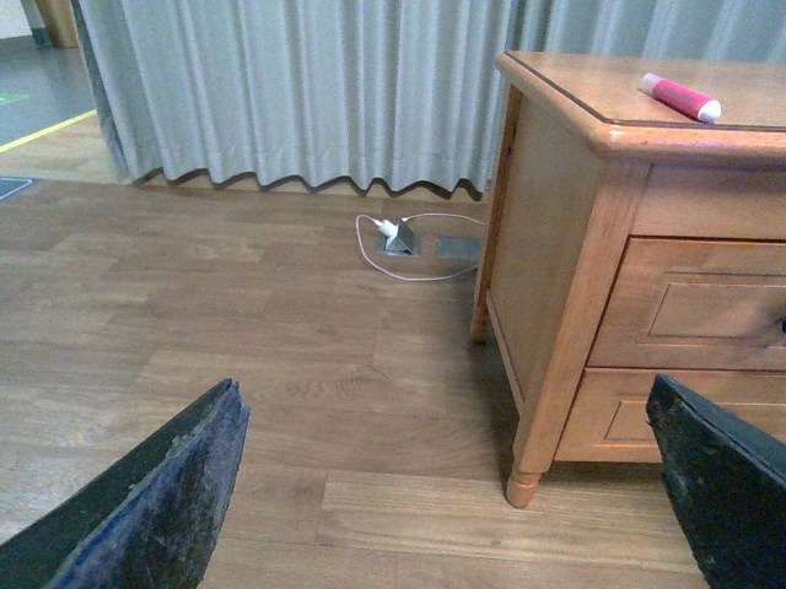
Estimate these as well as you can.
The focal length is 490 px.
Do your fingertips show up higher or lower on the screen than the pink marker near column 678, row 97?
lower
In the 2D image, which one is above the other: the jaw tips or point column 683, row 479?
the jaw tips
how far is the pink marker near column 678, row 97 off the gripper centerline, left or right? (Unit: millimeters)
right 223 millimeters
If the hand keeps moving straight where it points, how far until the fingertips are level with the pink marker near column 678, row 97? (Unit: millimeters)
346 millimeters
